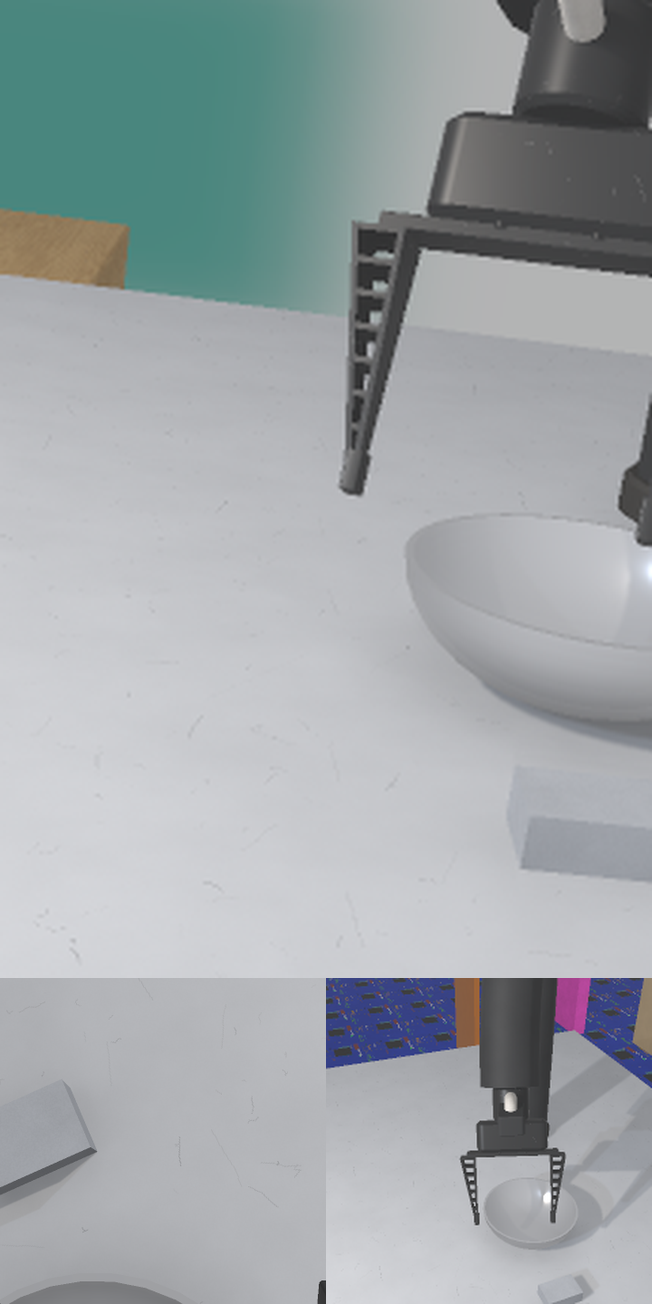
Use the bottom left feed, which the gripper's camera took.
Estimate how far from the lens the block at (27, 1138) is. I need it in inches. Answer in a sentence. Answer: The block at (27, 1138) lies at roughly 9.3 in from the camera.
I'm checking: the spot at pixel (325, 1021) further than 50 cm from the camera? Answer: No.
